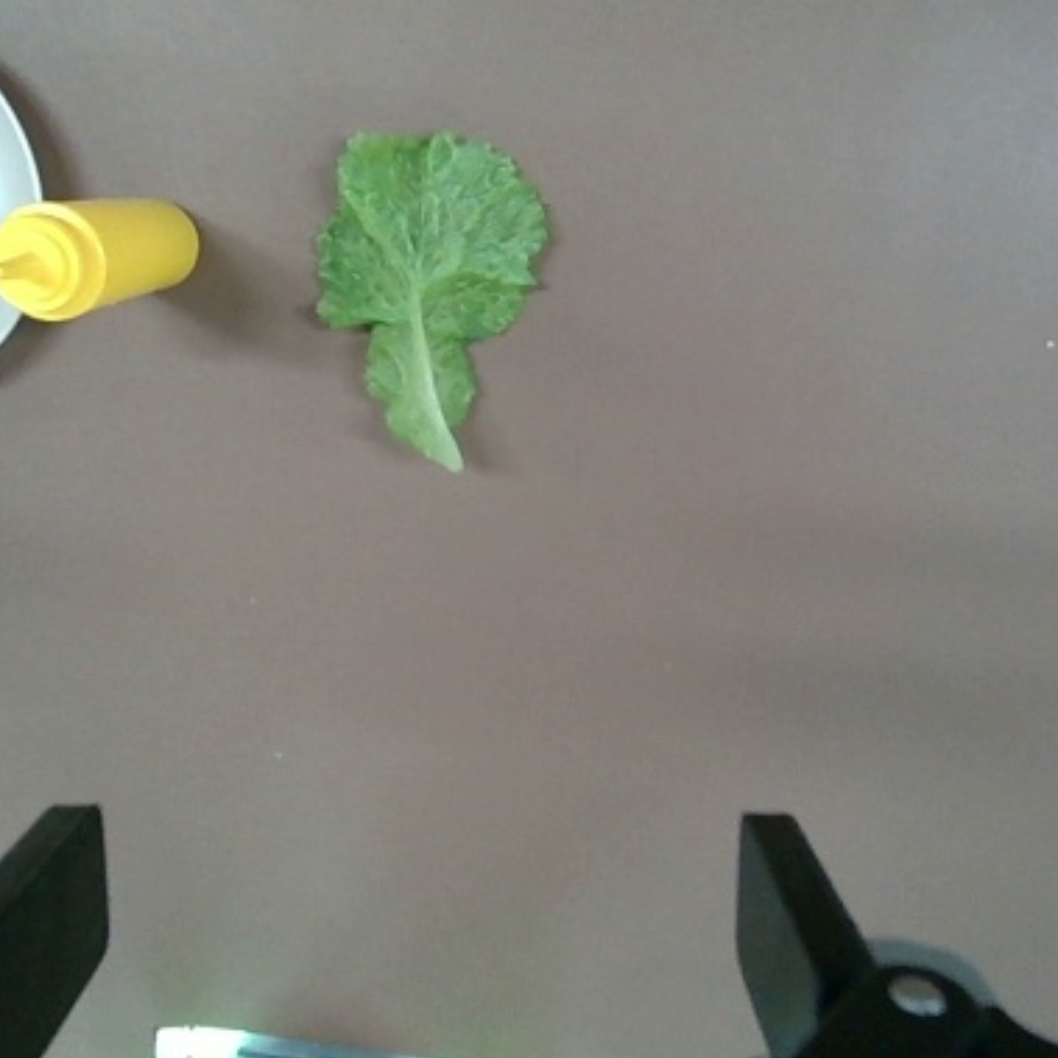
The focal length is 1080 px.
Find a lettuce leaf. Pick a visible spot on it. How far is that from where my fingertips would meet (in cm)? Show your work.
Where the fingertips would meet: at (432, 838), depth: about 16.4 cm
Lettuce leaf: at (431, 244), depth: about 55.6 cm
Ahead = object depth - fingertip depth = 55.6 - 16.4 = 39.2 cm
Right of the fingertips: about -2.6 cm
Down from the fingertips: about -16.3 cm
Straight-line distance = sqrt(ahead^2 + right^2 + down^2) = sqrt(39.2^2 + (-2.6)^2 + (-16.3)^2) = 42.5 cm
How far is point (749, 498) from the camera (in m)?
0.596
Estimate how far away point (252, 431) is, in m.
0.593
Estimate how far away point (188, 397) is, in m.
0.590
